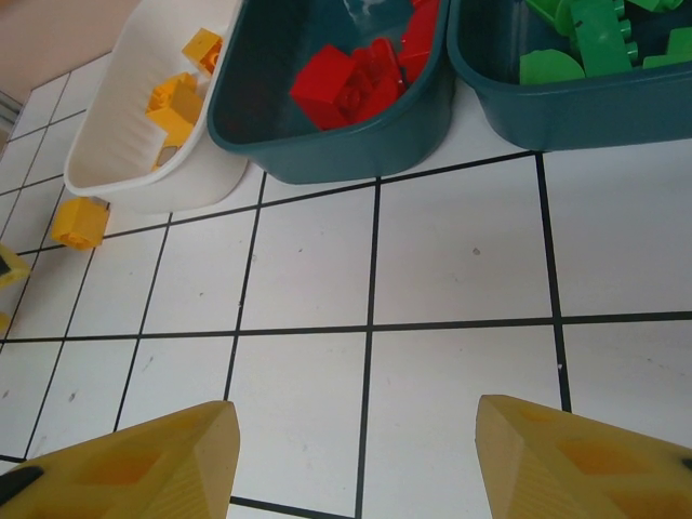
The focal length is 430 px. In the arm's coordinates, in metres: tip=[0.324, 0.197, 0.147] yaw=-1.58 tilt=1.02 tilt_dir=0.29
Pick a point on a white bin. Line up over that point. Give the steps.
White bin: at (116, 146)
Spot straight below the gripper: (481, 456)
Gap right in the picture ≈ -0.284 m
Gap up in the picture ≈ 0.274 m
Picture right, in the arm's axes = (cos(yaw), sin(yaw)) = (cos(-1.58), sin(-1.58)) = (-0.009, -1.000)
Picture up, in the arm's axes = (-sin(yaw), cos(yaw)) = (1.000, -0.009)
Move = gap right * picture right + gap up * picture up = -0.284 * (-0.009, -1.000) + 0.274 * (1.000, -0.009) = (0.277, 0.282) m
Target = tip + move = (0.324, 0.197) + (0.277, 0.282) = (0.601, 0.479) m
Length of the move = sqrt(0.277^2 + 0.282^2) = 0.395 m
Lined up before moving (within 0.02 m)? 0.395 >= 0.02, so no
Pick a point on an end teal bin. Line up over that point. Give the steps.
End teal bin: at (635, 107)
Spot straight below the gripper: (481, 456)
Gap right in the picture ≈ 0.097 m
Gap up in the picture ≈ 0.133 m
Picture right, in the arm's axes = (cos(yaw), sin(yaw)) = (cos(-1.58), sin(-1.58)) = (-0.009, -1.000)
Picture up, in the arm's axes = (-sin(yaw), cos(yaw)) = (1.000, -0.009)
Move = gap right * picture right + gap up * picture up = 0.097 * (-0.009, -1.000) + 0.133 * (1.000, -0.009) = (0.132, -0.098) m
Target = tip + move = (0.324, 0.197) + (0.132, -0.098) = (0.456, 0.099) m
Length of the move = sqrt(0.132^2 + (-0.098)^2) = 0.164 m
Lined up before moving (within 0.02 m)? 0.164 >= 0.02, so no
